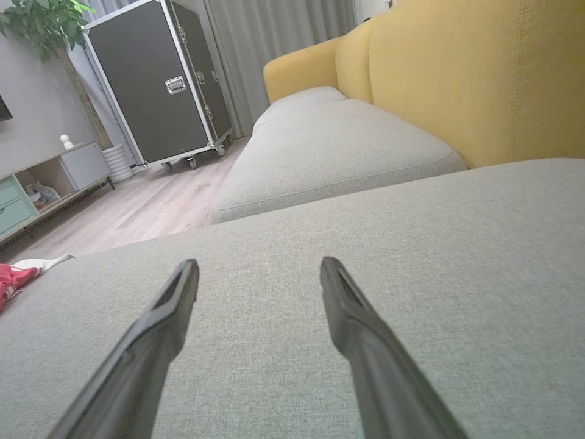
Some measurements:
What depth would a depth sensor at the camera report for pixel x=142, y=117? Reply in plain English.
Looks like 2.55 m.
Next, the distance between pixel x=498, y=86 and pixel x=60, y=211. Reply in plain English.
Estimated: 3.33 m.
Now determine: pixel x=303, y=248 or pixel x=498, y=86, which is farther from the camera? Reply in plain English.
It's pixel x=498, y=86.
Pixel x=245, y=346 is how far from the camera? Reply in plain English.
0.22 m from the camera.
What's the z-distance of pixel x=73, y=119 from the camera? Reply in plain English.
2.97 m or so.
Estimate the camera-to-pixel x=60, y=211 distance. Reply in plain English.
Depth: 2.65 m.
